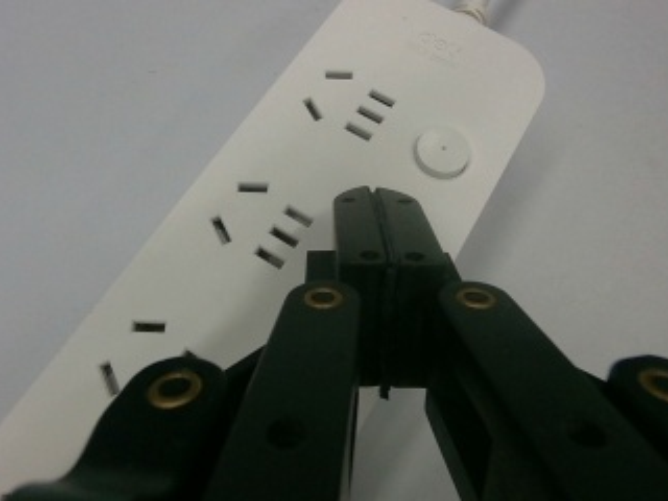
If the photo is rotated 180 degrees, on which side of the strip does the round white button at (441, 153) appear, left or right?
Answer:
Left.
Supposing the image were spun a quarter turn four times, would the round white button at (441, 153) lie to the left or right of the strip?
Answer:
Right.
